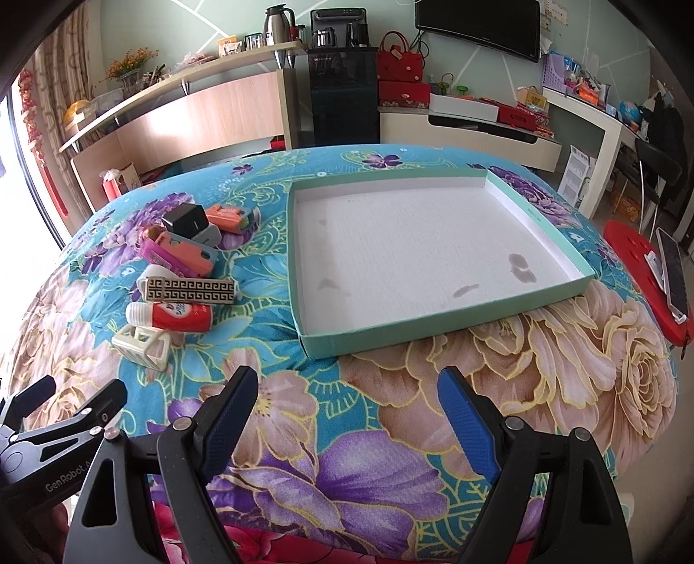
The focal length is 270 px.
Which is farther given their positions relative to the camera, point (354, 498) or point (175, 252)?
point (175, 252)

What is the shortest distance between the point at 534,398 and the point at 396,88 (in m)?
1.57

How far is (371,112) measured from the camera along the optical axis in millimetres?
1073

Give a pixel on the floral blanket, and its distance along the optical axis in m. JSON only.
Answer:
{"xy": [542, 347], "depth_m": 0.171}

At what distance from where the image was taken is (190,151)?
1237 millimetres

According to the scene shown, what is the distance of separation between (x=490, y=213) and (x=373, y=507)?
338 mm

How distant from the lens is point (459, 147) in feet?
4.03

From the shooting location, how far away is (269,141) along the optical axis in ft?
4.60

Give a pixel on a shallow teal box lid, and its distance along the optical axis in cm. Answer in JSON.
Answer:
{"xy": [434, 329], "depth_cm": 18.1}

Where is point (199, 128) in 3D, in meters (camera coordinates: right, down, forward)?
(-0.850, -0.987, 1.139)

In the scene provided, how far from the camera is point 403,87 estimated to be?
1.11 metres

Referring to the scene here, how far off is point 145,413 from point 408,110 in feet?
5.17

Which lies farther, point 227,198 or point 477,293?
point 227,198

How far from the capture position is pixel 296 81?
1106 mm

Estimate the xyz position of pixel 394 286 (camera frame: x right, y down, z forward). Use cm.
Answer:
(4.2, -1.1, 22.3)

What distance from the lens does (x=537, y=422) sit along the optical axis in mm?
133

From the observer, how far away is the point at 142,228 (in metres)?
0.33

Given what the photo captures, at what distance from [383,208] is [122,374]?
1.097 feet

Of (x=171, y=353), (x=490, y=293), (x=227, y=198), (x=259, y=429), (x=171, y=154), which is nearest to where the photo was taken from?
(x=259, y=429)
